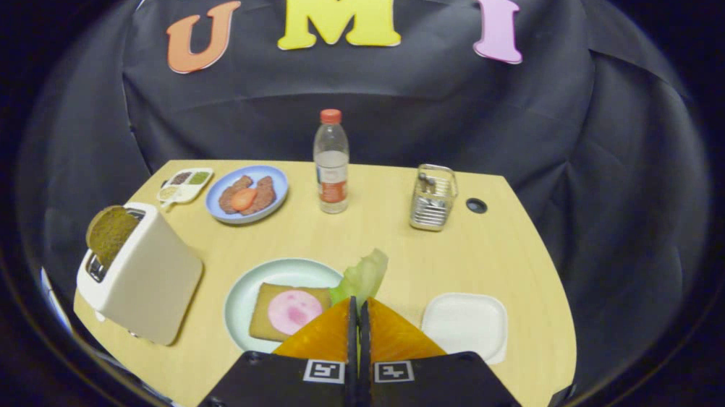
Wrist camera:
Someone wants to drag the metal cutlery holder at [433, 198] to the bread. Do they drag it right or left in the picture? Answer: Left.
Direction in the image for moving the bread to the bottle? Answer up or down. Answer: Up.
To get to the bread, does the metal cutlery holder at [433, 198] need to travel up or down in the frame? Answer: Down.
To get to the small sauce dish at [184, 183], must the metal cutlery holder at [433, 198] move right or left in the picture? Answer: Left.
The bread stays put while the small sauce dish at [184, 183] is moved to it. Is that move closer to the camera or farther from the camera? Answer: Closer.
